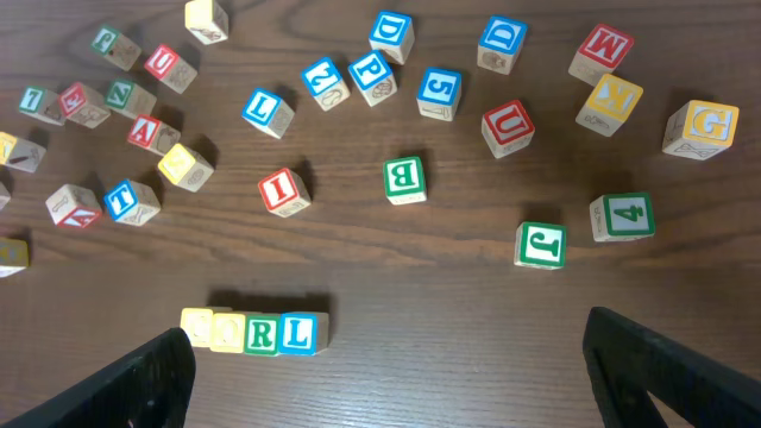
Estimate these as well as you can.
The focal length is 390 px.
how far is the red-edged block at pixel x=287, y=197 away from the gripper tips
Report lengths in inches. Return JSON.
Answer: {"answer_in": 9.6}
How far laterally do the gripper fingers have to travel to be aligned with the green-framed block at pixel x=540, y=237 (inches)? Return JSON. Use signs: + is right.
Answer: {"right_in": 4.6}
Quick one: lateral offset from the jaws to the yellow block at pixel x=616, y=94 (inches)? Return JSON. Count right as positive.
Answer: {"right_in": 7.0}
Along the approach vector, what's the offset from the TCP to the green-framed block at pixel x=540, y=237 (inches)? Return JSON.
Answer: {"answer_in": 6.8}
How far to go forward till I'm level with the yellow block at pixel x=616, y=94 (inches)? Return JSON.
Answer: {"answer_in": 8.8}
